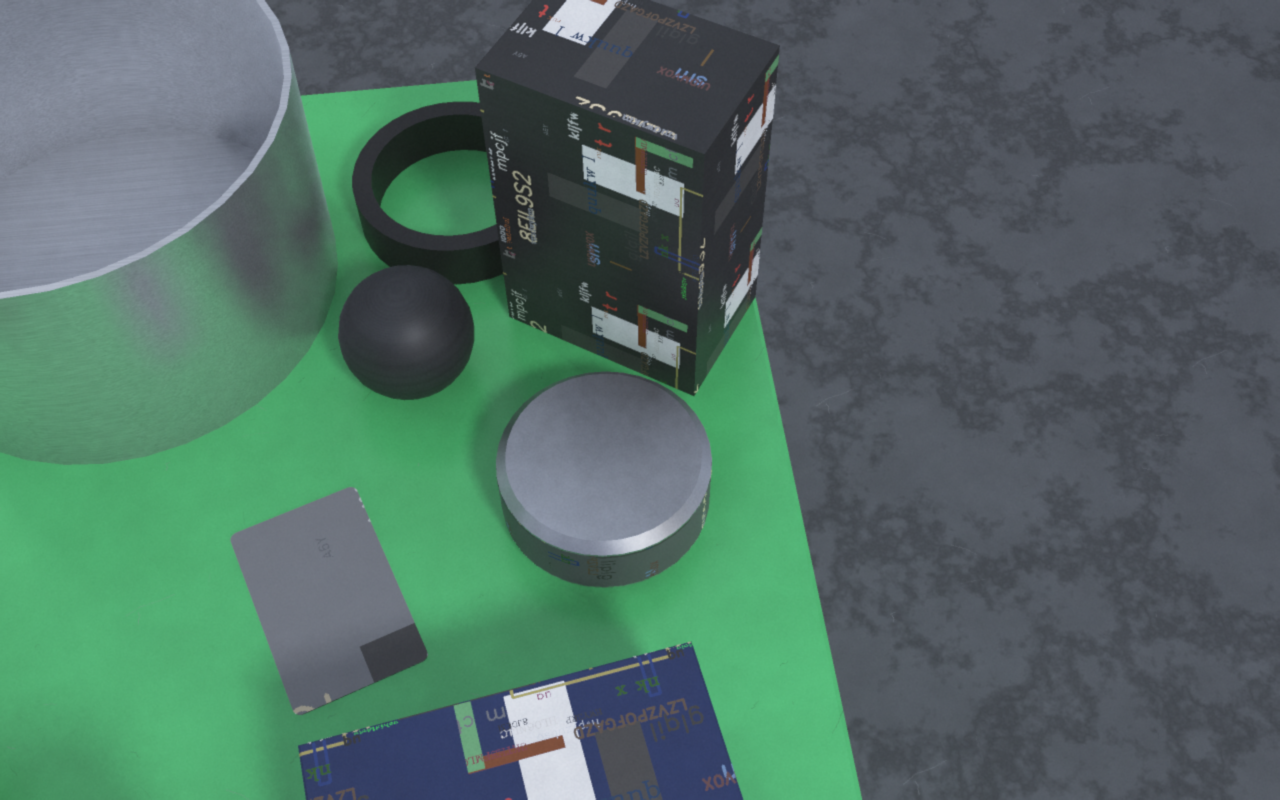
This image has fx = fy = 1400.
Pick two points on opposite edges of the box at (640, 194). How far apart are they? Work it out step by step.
True size ~ 11.1 cm
Endpoints: (490, 180), (763, 206)
Size in pixels = sqrt((763 - 490)**2 + (206 - 180)**2) = 274 px
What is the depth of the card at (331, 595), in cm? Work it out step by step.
True size ~ 5.3 cm
Endpoints: (262, 626), (391, 570)
Size in pixels = sqrt((391 - 262)**2 + (626 - 570)**2) = 141 px
Depth = focal length * true size / size in pixels = 1400 * 5.3 / 141 = 52.6 cm
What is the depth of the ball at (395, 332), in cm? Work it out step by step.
True size ~ 5.5 cm
Endpoints: (338, 332), (474, 332)
Size in pixels = 474 - 338 = 136 px
Depth = focal length * true size / size in pixels = 1400 * 5.5 / 136 = 56.6 cm
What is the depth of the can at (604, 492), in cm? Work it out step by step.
True size ~ 8.8 cm
Endpoints: (604, 371), (604, 587)
Size in pixels = 587 - 371 = 216 px
Depth = focal length * true size / size in pixels = 1400 * 8.8 / 216 = 57.0 cm
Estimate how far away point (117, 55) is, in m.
0.653
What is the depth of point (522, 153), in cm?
53.3
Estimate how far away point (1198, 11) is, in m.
1.735
